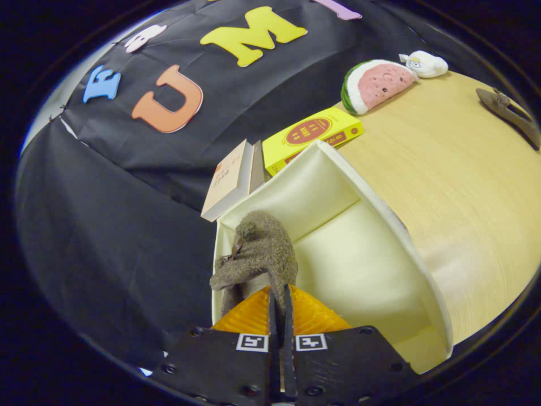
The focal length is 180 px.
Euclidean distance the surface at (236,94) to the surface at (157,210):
73.0 cm
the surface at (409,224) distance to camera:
22.2 cm
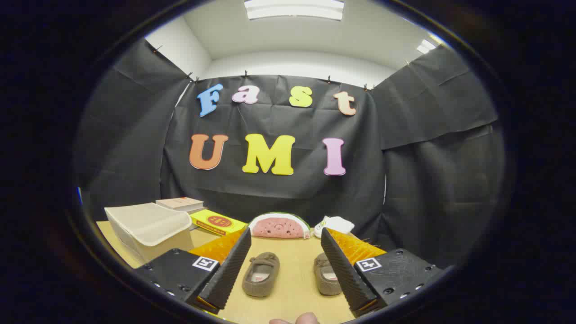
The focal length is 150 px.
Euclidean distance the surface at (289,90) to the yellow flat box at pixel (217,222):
118.0 cm
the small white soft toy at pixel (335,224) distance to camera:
60.9 cm
